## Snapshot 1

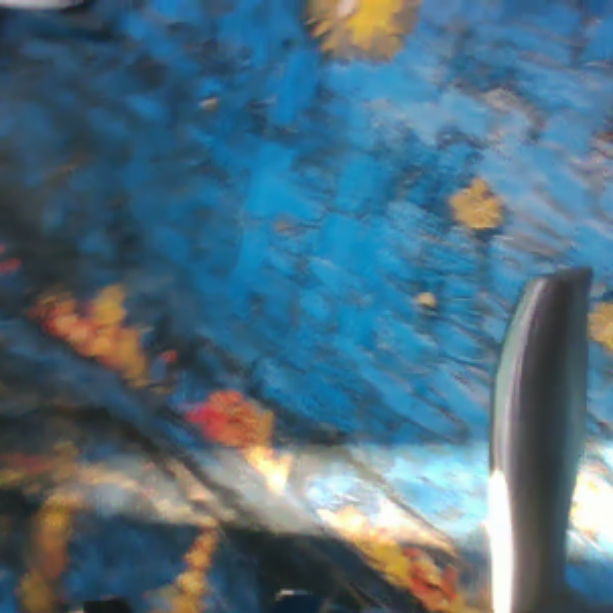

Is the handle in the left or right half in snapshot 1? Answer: right
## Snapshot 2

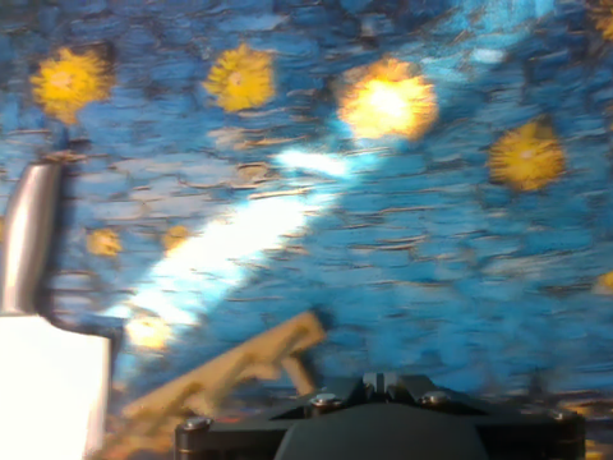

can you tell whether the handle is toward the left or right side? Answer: left
